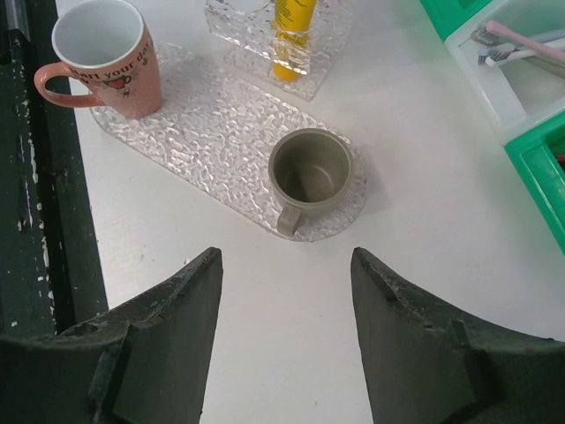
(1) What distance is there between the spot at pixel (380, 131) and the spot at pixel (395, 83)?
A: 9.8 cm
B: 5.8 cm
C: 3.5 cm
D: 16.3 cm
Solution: B
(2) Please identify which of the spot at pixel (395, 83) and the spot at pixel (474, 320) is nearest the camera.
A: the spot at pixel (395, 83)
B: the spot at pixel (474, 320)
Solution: B
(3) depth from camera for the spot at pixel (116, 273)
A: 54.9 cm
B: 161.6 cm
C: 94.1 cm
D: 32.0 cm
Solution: D
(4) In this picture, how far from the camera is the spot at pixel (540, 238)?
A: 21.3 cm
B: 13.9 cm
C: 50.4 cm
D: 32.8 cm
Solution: D
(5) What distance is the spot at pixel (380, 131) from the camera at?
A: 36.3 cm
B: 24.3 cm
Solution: A
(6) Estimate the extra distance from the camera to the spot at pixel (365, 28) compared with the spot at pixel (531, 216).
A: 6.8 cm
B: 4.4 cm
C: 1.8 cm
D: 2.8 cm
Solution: A
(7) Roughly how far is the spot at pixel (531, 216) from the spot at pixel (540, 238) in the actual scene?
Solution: 2.1 cm
